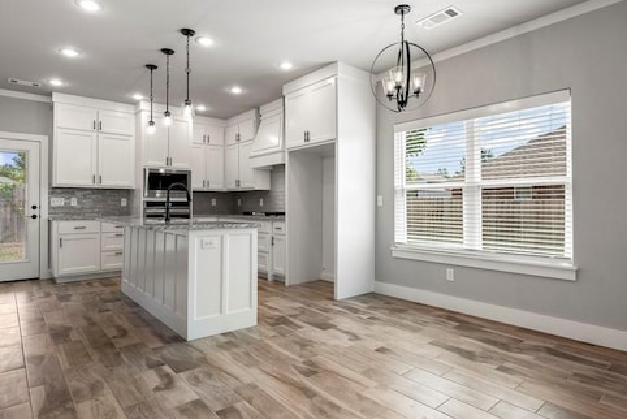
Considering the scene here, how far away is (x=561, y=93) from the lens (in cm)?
322

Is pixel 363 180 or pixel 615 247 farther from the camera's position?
pixel 363 180

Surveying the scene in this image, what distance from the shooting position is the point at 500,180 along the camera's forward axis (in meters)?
3.65

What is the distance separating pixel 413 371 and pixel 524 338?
4.01 feet

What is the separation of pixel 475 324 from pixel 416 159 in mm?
1823

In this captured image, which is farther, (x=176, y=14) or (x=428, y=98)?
(x=428, y=98)

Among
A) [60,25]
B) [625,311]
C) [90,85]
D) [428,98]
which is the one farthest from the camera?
[90,85]

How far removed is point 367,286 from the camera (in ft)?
15.4

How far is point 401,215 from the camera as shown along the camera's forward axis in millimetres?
4519

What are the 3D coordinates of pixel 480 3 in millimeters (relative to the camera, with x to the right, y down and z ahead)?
(1321, -1629, 3078)

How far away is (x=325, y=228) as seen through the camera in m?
5.64

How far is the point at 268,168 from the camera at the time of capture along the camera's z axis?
6.54 metres

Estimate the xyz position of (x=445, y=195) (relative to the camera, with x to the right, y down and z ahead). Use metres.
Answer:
(1.39, -0.14, 4.11)

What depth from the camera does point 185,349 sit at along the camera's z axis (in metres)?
2.92

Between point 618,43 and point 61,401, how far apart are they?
440 cm

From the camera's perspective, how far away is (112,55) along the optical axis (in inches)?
162

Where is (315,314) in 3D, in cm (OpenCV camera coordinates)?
(2, 103, 386)

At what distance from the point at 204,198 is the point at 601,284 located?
6.05 meters

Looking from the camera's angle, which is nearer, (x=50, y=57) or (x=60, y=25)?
(x=60, y=25)

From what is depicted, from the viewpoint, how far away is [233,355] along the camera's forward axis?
2.80 metres

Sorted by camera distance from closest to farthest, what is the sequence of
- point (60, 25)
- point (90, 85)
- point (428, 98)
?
point (60, 25) → point (428, 98) → point (90, 85)

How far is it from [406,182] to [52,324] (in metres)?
3.78

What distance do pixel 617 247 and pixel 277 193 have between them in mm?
4645
